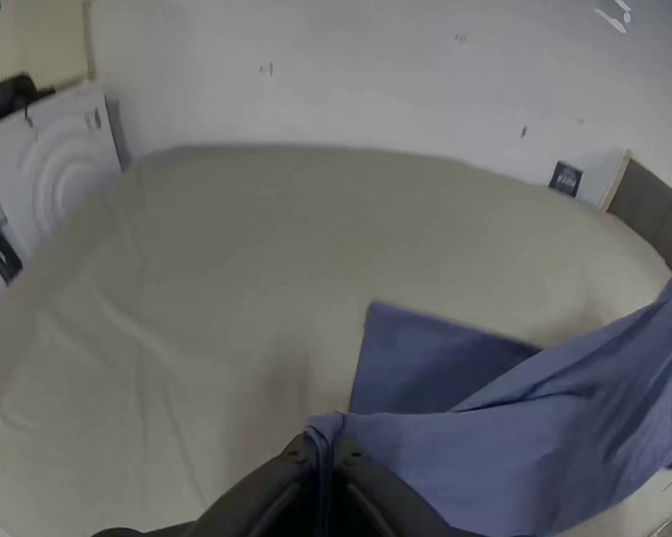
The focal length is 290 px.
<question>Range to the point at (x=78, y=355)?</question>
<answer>Close to 26.6 cm.</answer>
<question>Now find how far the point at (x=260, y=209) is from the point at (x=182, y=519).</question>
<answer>My estimate is 51.0 cm.</answer>
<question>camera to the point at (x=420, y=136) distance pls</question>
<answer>Close to 100.0 cm.</answer>
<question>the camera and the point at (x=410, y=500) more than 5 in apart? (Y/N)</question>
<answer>N</answer>
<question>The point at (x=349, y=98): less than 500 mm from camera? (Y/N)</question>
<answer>N</answer>
